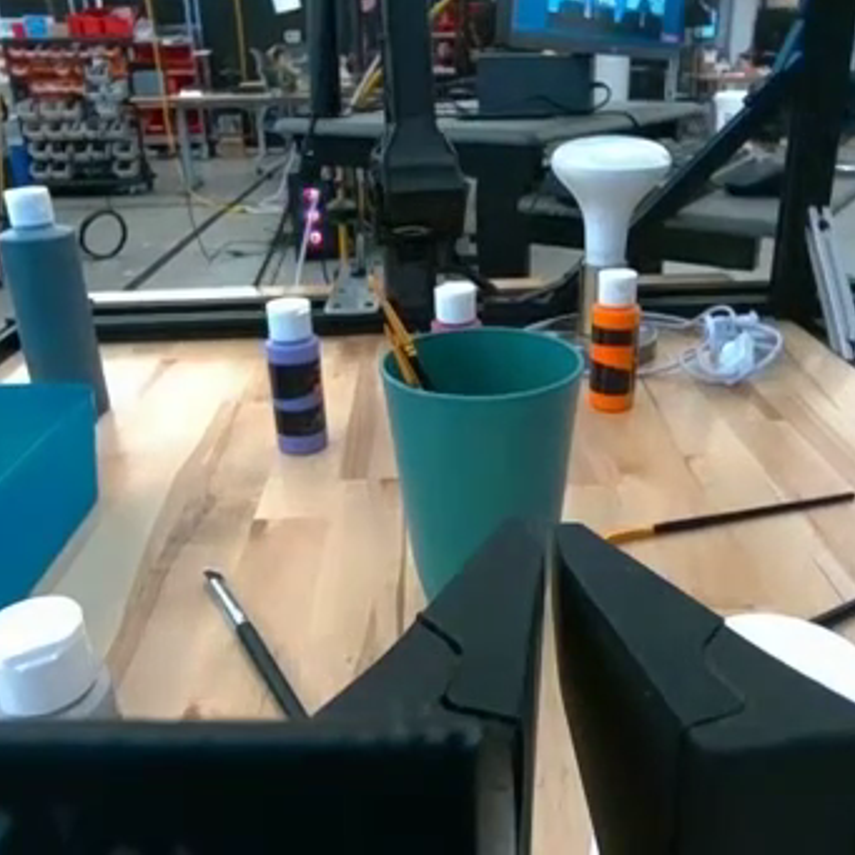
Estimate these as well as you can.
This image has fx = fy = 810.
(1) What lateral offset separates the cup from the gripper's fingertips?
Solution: left: 0.6 centimetres
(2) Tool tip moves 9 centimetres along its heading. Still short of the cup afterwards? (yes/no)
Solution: yes
